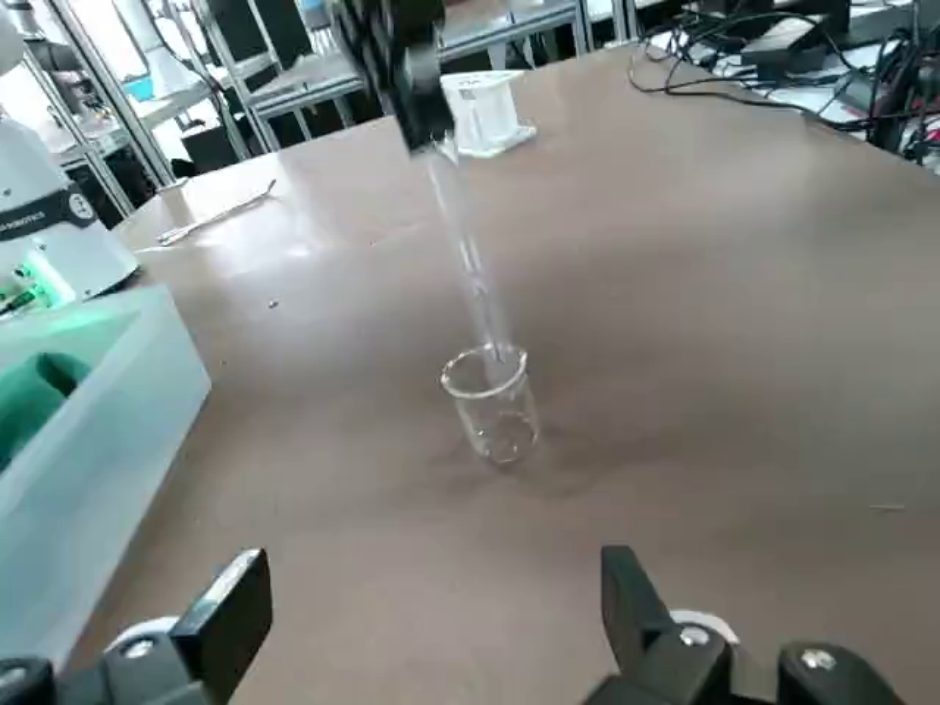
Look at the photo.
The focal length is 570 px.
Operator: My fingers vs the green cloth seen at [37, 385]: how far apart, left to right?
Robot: 32.9 cm to the left
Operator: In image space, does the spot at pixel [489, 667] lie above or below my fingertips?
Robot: below
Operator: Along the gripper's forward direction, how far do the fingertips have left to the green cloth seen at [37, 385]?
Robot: 28.1 cm
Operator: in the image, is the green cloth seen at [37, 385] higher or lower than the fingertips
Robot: higher
